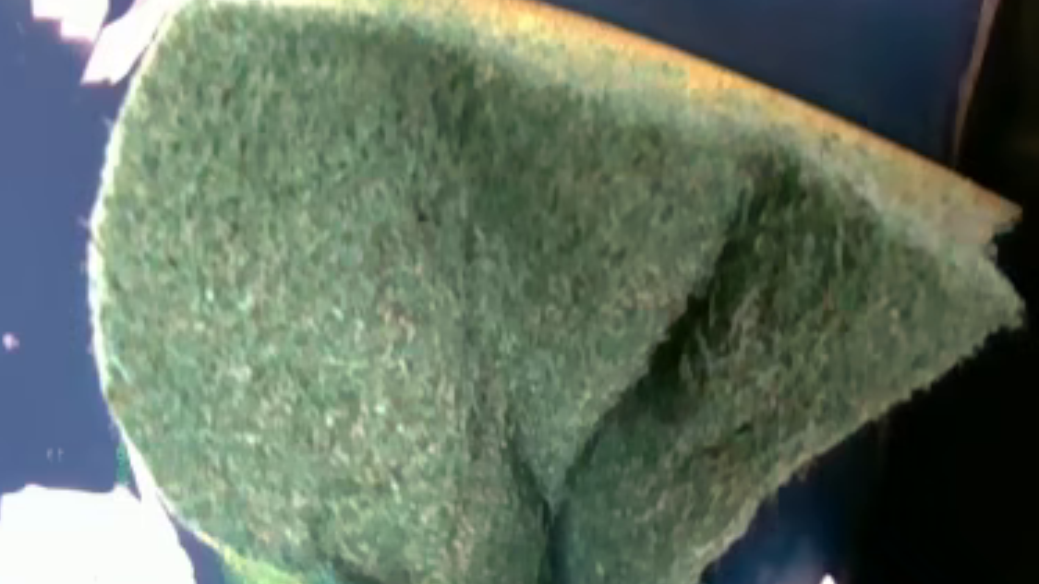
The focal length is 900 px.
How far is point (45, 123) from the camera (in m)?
0.083
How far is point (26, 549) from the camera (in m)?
0.097
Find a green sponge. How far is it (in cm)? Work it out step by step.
Position in the image: (513, 350)
Endpoints: (139, 54), (740, 536)
Apparent size = √((740 − 139)² + (536 − 54)²) = 770 px
Actual size ≈ 6.9 cm
Depth = focal length × actual size ÷ apparent size = 900 × 6.9 ÷ 770 = 8.1 cm
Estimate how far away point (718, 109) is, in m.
0.075
